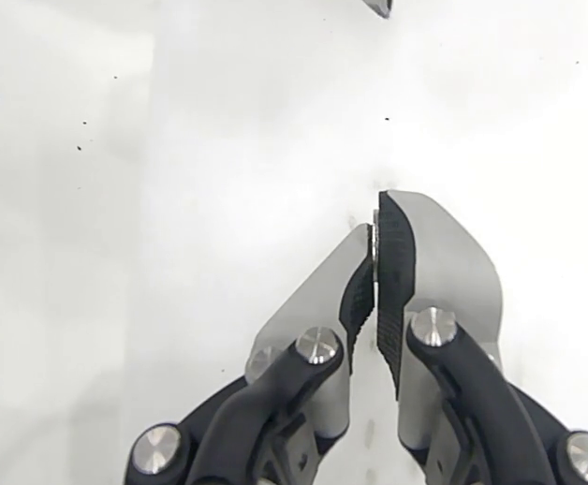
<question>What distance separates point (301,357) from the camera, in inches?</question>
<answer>Maybe 3.5 in.</answer>
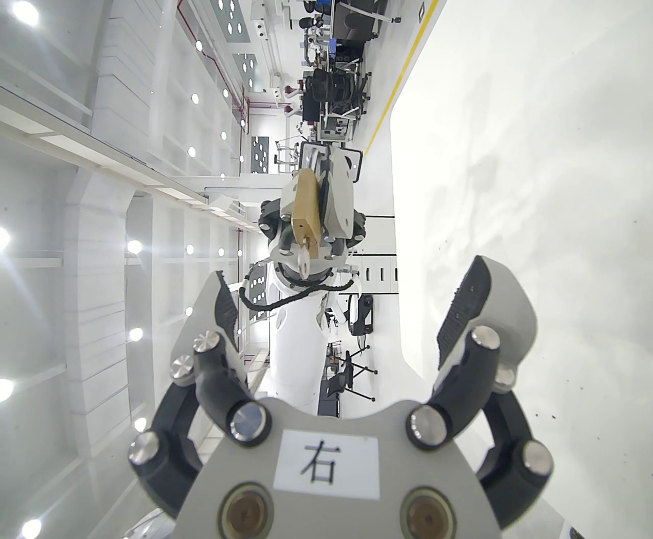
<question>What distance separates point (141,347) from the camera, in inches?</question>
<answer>Maybe 144.4 in.</answer>
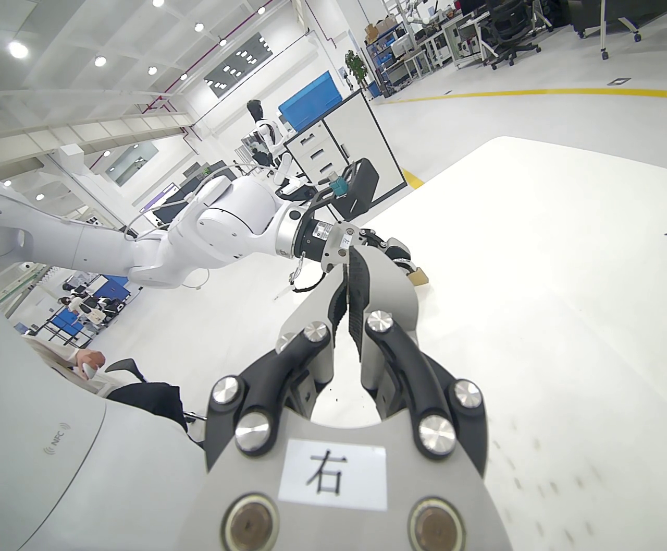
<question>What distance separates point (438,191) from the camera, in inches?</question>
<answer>Maybe 21.2 in.</answer>
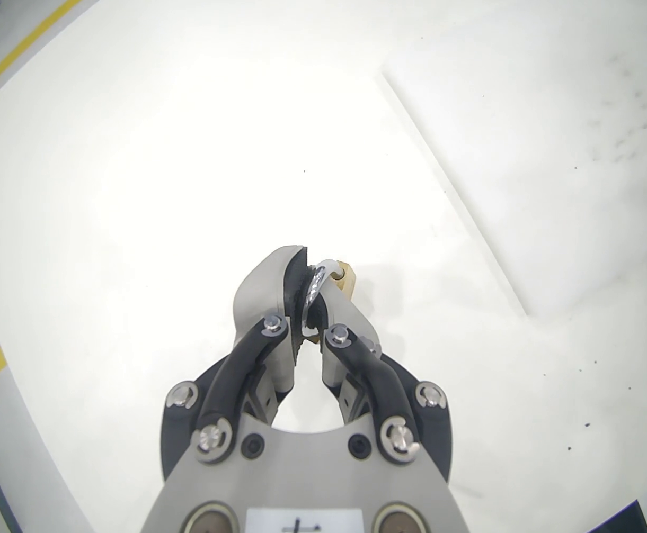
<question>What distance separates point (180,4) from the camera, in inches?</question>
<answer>Maybe 7.4 in.</answer>
